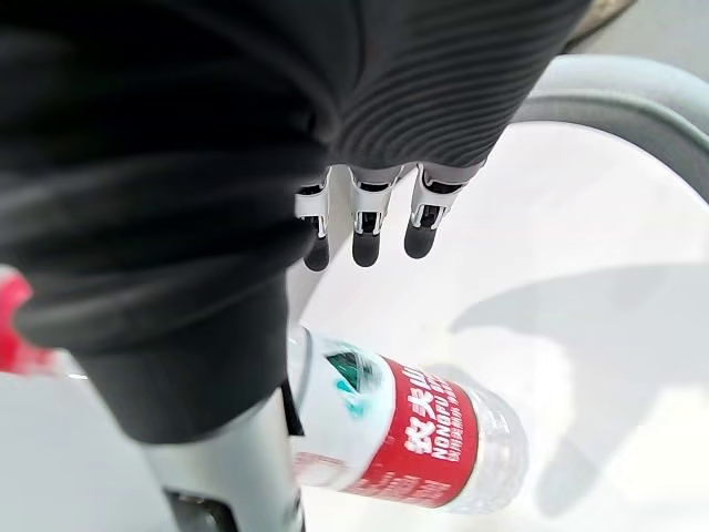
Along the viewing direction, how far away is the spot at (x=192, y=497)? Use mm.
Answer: About 69mm.
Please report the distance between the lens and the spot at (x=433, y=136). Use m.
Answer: About 0.073m.
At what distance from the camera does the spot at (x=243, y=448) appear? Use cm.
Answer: About 6.9cm.
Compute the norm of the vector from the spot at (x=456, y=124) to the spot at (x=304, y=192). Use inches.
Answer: About 1.7in.
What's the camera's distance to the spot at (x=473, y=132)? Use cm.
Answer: About 7.4cm.
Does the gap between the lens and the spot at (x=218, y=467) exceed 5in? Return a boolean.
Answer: False
